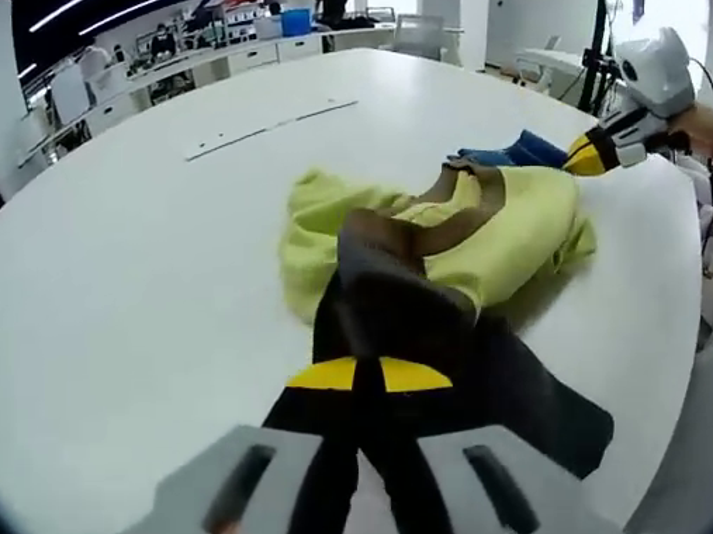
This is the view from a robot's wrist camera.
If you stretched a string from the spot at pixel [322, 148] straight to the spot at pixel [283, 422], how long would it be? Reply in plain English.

Somewhere around 33.7 centimetres.

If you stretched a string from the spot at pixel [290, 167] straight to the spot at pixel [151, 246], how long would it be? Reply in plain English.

Somewhere around 17.8 centimetres.

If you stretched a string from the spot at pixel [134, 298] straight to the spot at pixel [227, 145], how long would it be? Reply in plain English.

Somewhere around 28.1 centimetres.

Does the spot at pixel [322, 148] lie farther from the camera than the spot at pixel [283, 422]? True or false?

true

